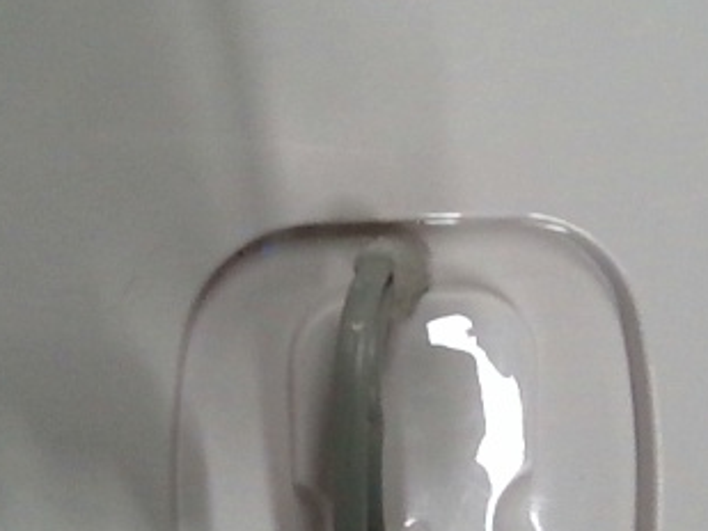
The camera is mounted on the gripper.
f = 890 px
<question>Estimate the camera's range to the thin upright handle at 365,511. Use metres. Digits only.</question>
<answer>0.172</answer>
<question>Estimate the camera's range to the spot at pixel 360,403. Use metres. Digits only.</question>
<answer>0.167</answer>
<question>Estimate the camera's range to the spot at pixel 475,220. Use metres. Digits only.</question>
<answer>0.173</answer>
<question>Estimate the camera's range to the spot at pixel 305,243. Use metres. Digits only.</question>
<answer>0.174</answer>
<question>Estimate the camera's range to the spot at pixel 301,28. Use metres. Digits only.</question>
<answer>0.166</answer>
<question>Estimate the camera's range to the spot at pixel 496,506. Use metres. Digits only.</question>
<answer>0.182</answer>
